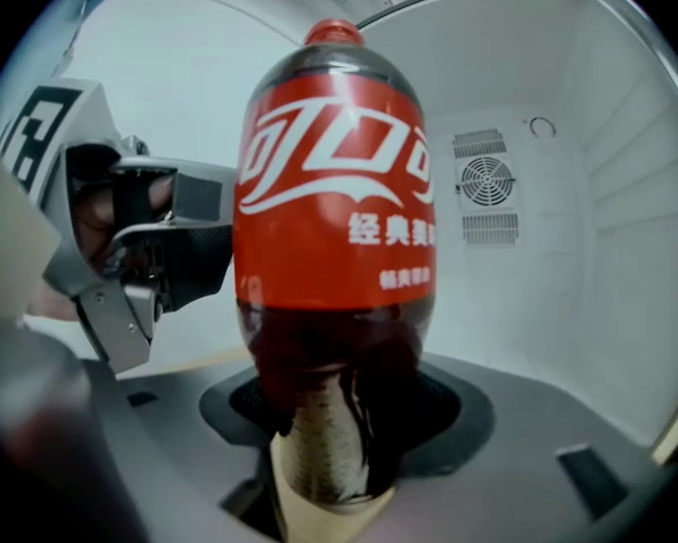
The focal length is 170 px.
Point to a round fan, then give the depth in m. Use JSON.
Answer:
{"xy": [485, 181], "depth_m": 0.199}

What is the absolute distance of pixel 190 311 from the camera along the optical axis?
1.249 feet

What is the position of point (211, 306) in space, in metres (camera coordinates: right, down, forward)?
(-0.365, 0.102, 0.425)

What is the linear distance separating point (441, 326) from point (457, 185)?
0.800 feet

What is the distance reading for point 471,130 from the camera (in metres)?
0.194

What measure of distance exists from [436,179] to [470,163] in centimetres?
6.2

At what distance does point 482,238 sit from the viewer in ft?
0.720

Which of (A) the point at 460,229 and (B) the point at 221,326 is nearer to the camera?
(A) the point at 460,229

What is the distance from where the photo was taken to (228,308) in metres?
0.462

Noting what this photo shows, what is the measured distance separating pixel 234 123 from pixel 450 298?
2.534 feet

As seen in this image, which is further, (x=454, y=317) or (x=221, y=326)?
(x=221, y=326)

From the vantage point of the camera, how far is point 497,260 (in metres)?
0.208

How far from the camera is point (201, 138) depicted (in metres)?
0.347

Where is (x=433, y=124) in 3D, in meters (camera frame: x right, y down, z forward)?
(0.173, -0.265, 0.229)

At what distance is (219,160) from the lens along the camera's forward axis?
404 mm

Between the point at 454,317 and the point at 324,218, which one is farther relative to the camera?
the point at 454,317

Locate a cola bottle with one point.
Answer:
[337,203]

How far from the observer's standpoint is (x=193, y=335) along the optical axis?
386mm

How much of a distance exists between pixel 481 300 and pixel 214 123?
31.98 inches
